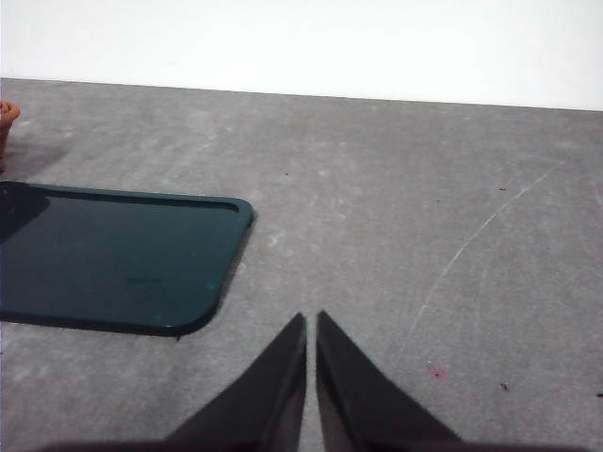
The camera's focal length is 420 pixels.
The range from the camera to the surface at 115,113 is 0.59 metres.
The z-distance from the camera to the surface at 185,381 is 0.24 metres.
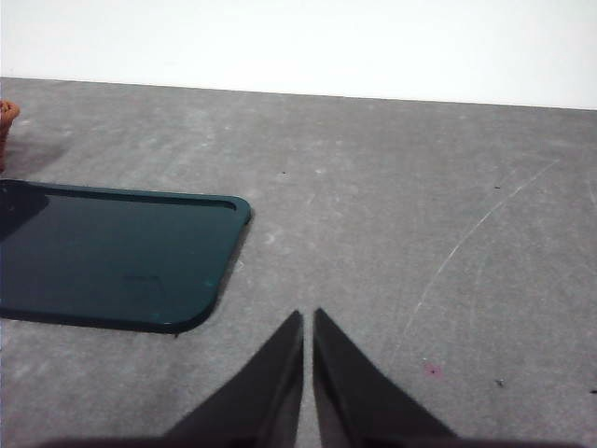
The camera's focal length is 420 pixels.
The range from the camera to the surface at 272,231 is 0.36 metres.
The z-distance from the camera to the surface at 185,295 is 0.29 metres.
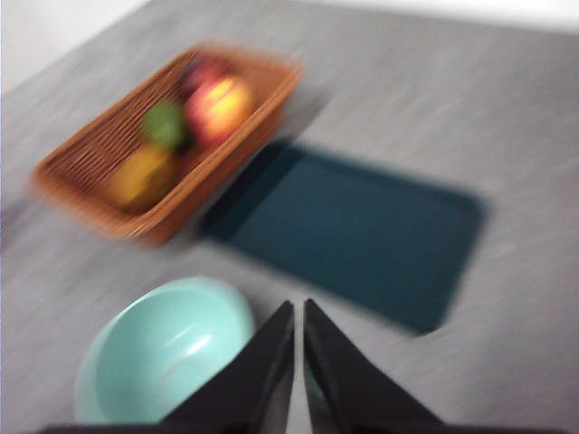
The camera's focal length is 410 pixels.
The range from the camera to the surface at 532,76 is 0.54 metres.
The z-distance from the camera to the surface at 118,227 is 0.38 metres.
